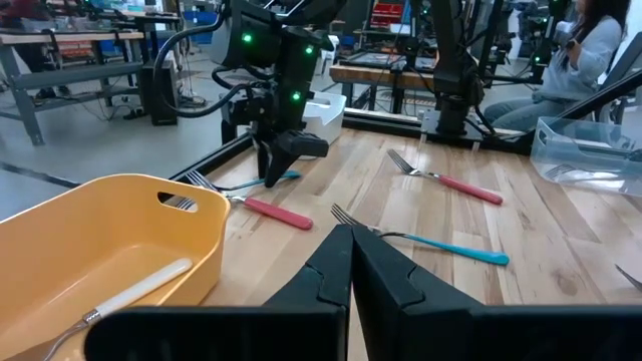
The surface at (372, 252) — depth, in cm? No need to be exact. 8 centimetres
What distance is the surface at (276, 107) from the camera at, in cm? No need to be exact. 40 centimetres
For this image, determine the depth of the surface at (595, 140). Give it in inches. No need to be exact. 24 inches
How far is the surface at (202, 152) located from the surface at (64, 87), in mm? 1983 millimetres
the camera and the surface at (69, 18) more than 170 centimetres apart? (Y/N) Y
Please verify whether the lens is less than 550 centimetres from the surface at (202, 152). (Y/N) Y
